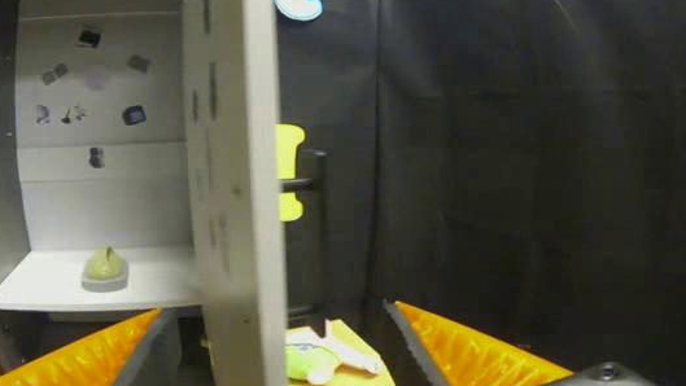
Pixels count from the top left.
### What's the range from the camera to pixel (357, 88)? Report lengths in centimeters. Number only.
121.4

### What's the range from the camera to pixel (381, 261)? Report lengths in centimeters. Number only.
134.8

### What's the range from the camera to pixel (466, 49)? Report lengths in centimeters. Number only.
101.5

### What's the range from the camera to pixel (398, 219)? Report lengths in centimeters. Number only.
130.5

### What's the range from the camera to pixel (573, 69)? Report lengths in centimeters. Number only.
76.3

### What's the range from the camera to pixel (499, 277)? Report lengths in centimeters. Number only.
102.9

